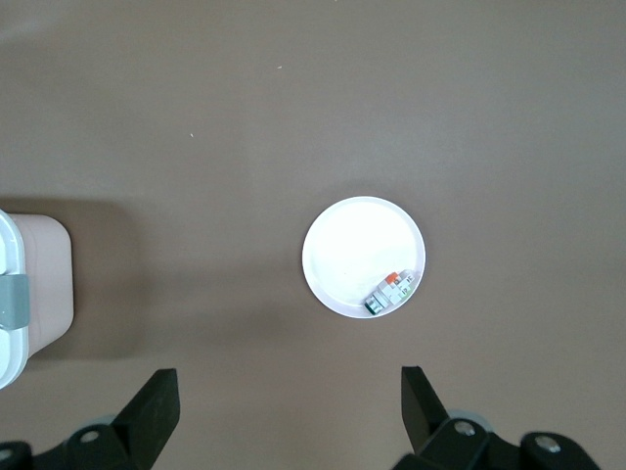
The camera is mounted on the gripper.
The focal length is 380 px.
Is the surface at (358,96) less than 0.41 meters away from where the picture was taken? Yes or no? no
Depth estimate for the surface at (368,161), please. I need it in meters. About 0.572 meters.
